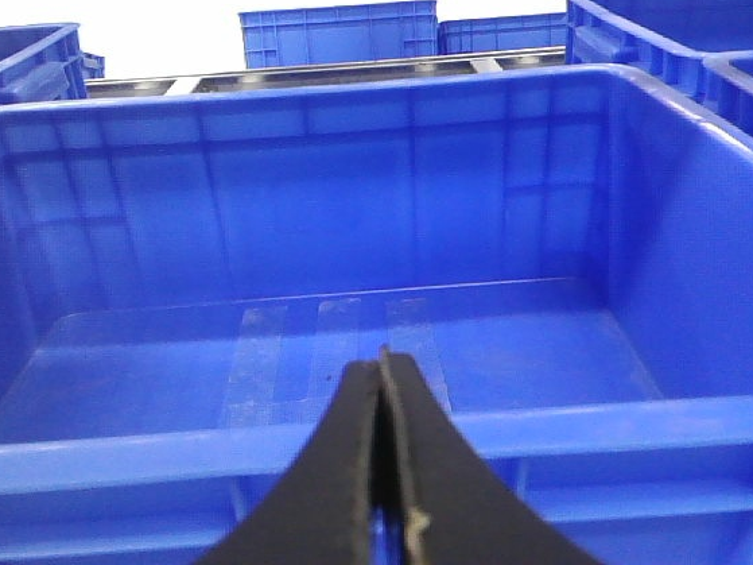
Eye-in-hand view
Input: Please find the distance between the smooth-walled blue plastic crate seen at (170,269) and the gripper's fingertips. Tell me briefly.
Output: My estimate: 15.2 in.
